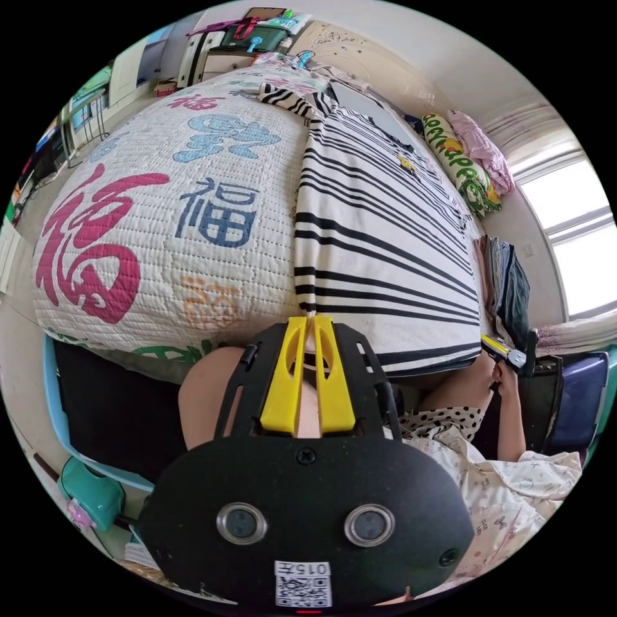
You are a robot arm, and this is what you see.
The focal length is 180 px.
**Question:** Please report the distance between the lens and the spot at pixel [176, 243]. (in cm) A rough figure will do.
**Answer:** It's about 21 centimetres away.

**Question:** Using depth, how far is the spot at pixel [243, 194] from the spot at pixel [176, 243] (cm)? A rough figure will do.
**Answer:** Straight line: 14 centimetres.

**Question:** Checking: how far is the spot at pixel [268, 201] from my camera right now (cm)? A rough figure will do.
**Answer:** Close to 28 centimetres.

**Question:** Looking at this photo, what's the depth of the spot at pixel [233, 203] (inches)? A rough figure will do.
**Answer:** 10 inches.

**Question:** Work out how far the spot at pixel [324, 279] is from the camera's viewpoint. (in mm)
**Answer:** Somewhere near 296 millimetres.

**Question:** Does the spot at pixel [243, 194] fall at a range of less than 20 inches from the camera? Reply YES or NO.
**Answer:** YES

